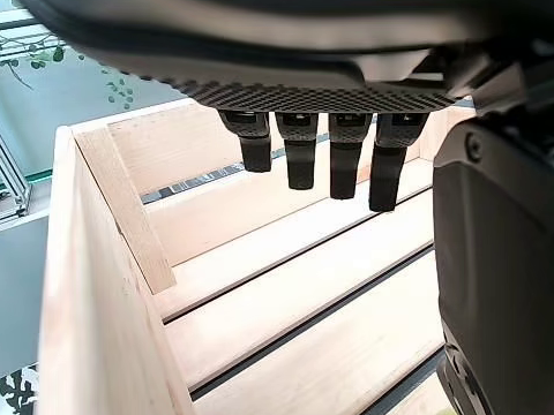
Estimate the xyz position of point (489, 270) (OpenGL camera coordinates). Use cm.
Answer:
(4.2, -1.2, -6.4)

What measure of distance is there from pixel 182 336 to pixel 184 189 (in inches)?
4.78

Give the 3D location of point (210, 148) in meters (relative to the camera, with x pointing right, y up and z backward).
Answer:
(-0.056, 0.051, -0.309)

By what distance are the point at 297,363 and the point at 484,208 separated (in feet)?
0.571

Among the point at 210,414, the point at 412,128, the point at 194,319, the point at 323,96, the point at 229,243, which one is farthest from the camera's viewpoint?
the point at 229,243

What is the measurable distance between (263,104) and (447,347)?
0.263ft

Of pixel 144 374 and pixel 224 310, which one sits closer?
pixel 144 374

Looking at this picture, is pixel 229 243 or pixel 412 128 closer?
pixel 412 128

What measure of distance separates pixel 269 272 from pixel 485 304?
21.8 centimetres

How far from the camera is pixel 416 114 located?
98 mm

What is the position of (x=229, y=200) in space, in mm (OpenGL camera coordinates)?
(-43, 7, -326)

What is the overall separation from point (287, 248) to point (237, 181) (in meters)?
0.079

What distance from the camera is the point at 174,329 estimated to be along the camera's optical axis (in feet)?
0.829

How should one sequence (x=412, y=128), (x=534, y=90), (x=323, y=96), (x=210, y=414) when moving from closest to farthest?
(x=534, y=90), (x=323, y=96), (x=412, y=128), (x=210, y=414)

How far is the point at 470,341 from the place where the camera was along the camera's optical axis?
7.6 centimetres

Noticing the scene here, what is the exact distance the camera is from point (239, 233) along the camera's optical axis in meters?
0.334

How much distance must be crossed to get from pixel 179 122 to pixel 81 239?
0.618 ft

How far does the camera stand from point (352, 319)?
0.737 ft

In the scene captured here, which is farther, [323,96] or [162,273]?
[162,273]

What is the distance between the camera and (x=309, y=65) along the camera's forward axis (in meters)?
0.058

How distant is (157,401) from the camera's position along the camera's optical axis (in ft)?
0.368

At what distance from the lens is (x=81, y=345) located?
76 millimetres

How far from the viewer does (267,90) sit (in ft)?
0.235
